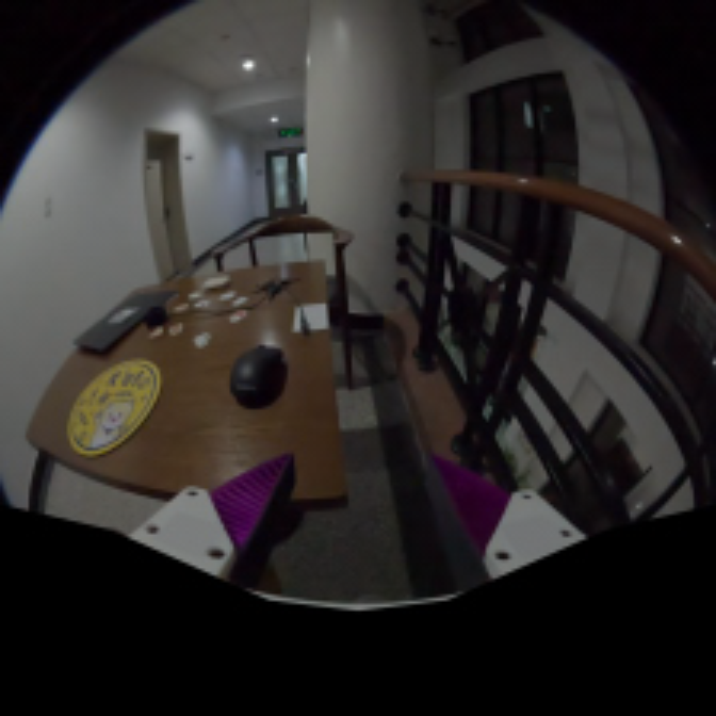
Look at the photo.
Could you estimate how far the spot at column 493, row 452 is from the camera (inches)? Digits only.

27.2

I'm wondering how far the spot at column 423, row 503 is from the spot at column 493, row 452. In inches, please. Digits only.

18.5

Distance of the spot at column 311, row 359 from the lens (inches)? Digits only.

15.7

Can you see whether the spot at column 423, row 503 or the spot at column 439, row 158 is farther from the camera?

spot at column 439, row 158

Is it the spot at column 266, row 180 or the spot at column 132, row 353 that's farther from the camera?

spot at column 266, row 180

